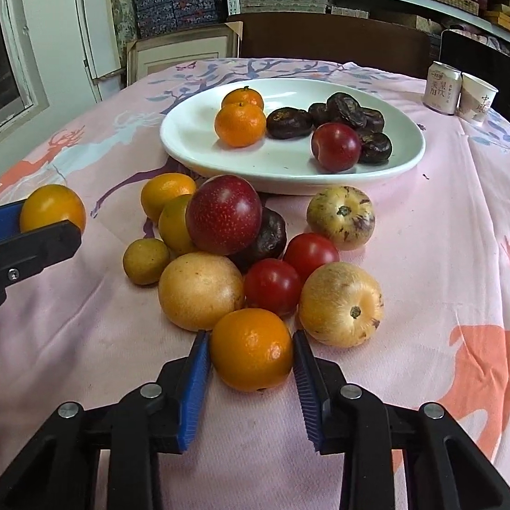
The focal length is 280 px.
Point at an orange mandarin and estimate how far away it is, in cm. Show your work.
Location: (250, 349)
Edge pixels: (211, 355), (292, 344)
Apparent span = √((292 − 211)² + (355 − 344)²) = 82 px
Actual span ≈ 3.3 cm
Depth = focal length × actual span / apparent span = 280 × 3.3 / 82 = 11.3 cm
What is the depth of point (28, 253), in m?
0.087
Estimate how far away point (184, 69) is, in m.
0.549
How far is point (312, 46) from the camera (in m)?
0.914
